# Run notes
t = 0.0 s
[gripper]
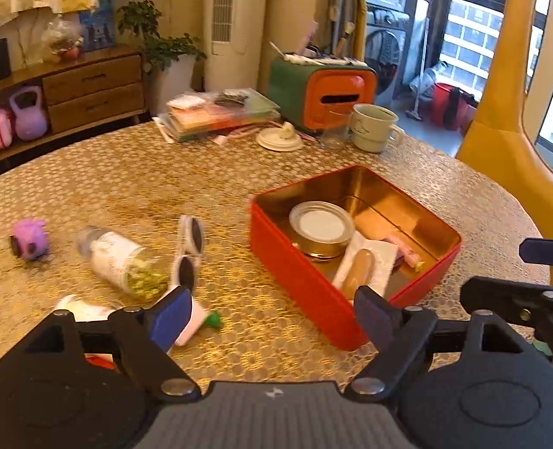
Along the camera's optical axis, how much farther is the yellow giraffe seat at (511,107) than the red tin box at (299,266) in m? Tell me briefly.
By about 0.496 m.

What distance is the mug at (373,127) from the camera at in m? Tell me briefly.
Roughly 0.563 m from the viewpoint.

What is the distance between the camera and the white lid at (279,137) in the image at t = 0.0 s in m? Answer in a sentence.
I'd estimate 0.605 m.

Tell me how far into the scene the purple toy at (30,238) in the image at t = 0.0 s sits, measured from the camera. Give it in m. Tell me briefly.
Approximately 0.302 m.

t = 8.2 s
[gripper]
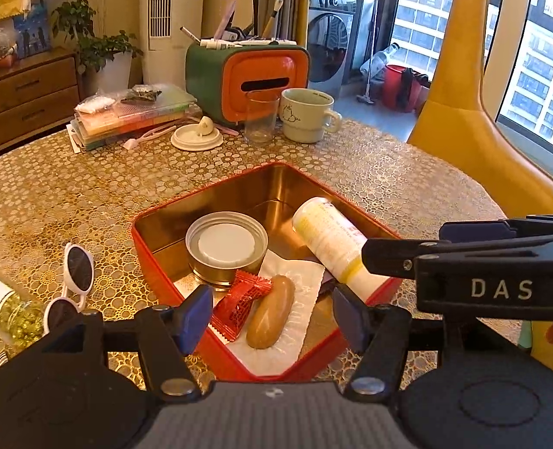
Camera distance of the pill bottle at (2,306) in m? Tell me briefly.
0.184 m, roughly.

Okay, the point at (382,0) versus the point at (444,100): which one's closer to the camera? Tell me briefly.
Closer: the point at (444,100)

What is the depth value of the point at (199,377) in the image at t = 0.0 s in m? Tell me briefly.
0.255 m from the camera.

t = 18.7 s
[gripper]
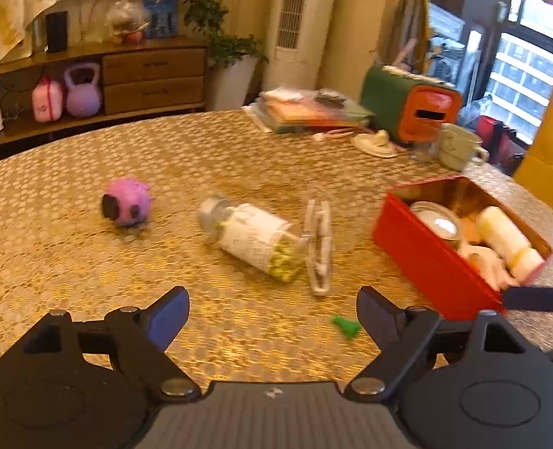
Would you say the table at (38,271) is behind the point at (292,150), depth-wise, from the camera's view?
no

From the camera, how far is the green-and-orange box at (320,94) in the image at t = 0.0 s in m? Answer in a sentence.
It's 0.568 m away.

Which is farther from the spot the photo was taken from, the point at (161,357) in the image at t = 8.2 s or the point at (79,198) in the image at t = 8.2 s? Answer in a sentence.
I'd go with the point at (79,198) in the image at t = 8.2 s.

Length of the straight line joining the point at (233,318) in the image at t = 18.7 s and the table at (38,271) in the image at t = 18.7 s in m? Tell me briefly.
approx 0.203 m

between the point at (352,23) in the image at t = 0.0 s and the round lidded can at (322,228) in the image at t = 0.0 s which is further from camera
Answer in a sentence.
The point at (352,23) in the image at t = 0.0 s is the farther one.

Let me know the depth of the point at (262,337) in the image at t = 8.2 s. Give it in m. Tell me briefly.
0.235 m, roughly.

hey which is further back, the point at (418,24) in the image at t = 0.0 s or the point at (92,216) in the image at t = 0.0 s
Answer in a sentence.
The point at (418,24) in the image at t = 0.0 s is more distant.

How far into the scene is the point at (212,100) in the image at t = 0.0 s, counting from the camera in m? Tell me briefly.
Approximately 0.594 m.

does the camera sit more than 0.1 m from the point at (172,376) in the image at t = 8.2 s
no

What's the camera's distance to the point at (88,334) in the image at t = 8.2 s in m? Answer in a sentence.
It's 0.072 m away.

